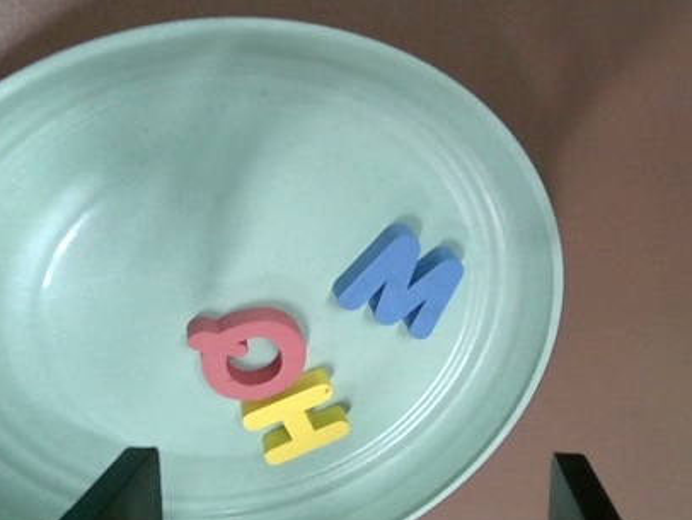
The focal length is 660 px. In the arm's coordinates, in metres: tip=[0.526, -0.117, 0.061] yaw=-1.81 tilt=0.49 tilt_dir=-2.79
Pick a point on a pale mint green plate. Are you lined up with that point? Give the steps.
Pale mint green plate: pixel (55, 198)
Going straight down, the gripper lands at: (309, 333)
Gap right in the picture ≈ -0.064 m
Gap up in the picture ≈ 0.061 m
Picture right, in the arm's axes = (cos(yaw), sin(yaw)) = (cos(-1.81), sin(-1.81)) = (-0.237, -0.972)
Picture up, in the arm's axes = (-sin(yaw), cos(yaw)) = (0.972, -0.237)
Move = gap right × picture right + gap up × picture up = -0.064 × (-0.237, -0.972) + 0.061 × (0.972, -0.237) = (0.074, 0.048) m
Goal = tip + move = (0.526, -0.117) + (0.074, 0.048) = (0.600, -0.069) m
Distance to move = √(0.074² + 0.048²) = 0.088 m
Lined up (within 0.02 m)? 0.088 ≥ 0.02, so no
